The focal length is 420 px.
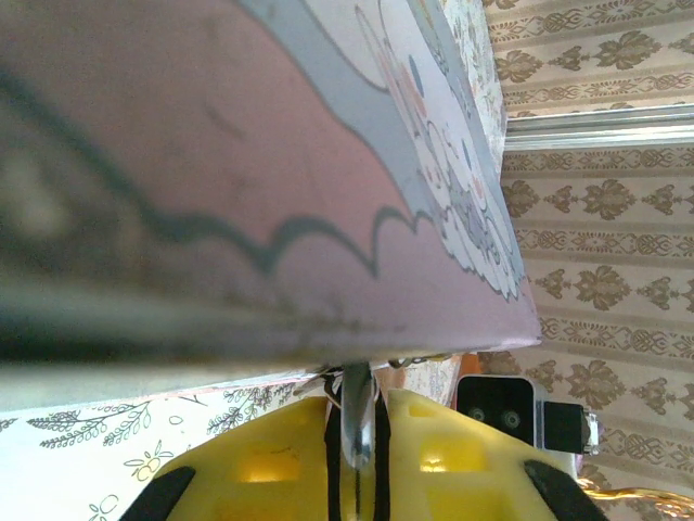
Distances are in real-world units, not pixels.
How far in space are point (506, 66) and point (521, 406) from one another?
55.5 centimetres

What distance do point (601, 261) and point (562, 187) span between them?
0.449ft

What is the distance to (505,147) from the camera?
0.741m

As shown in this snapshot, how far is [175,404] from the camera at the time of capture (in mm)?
152

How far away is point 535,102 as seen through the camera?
26.54 inches

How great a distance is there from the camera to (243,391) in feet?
0.603

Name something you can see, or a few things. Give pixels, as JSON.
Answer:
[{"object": "tin", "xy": [271, 195]}, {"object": "padlock", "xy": [357, 418]}]

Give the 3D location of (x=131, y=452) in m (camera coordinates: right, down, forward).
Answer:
(-0.073, 0.063, 0.138)

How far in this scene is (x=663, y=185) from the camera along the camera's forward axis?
62.3 centimetres

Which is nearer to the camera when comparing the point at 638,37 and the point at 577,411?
the point at 577,411

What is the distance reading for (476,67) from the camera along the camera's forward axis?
0.501 m

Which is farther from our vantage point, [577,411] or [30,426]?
[577,411]

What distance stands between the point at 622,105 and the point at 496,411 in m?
0.628

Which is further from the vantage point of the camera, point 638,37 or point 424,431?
point 638,37

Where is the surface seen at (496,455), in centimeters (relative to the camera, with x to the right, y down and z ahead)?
(2.3, 3.1, 6.6)

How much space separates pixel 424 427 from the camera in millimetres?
74

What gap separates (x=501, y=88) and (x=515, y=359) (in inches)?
16.32

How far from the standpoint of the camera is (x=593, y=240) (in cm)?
64.5
